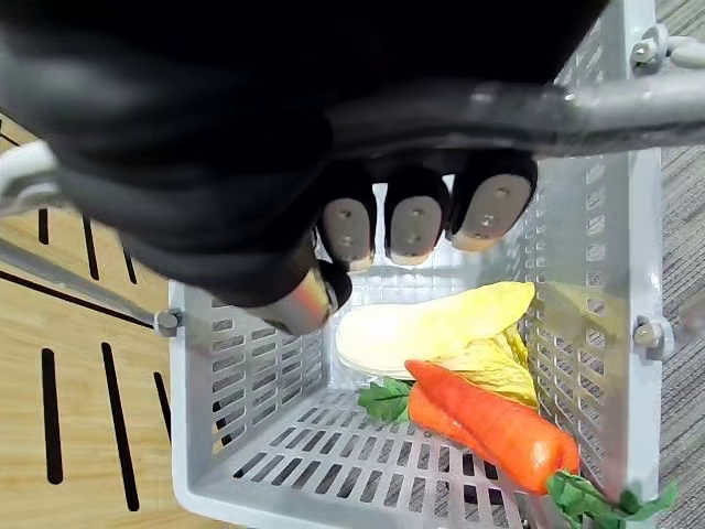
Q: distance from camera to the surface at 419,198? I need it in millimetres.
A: 80 millimetres.
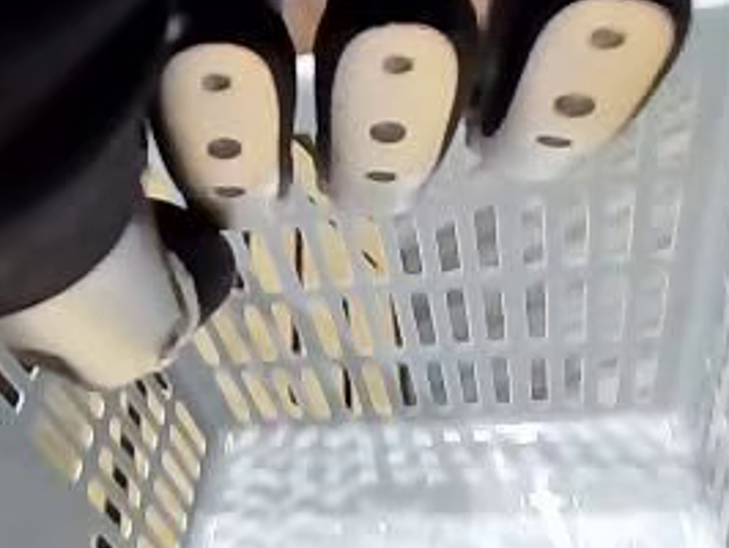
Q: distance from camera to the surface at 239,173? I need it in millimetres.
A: 97 millimetres.
